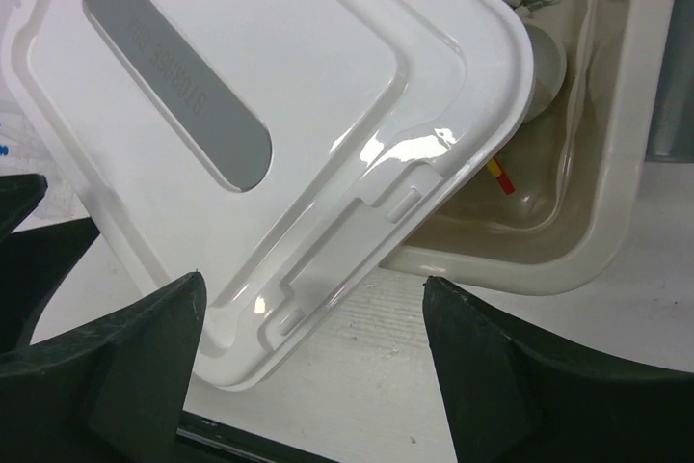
[request] Would a 9.3 centimeters advance of the TCP along its approach vector fall short of the lid? Write 1 for yes and 0 for no.
[reply] 0
[request] what sideways move puts the gripper in line with the lid? Use cm.
[reply] 2.3 to the left
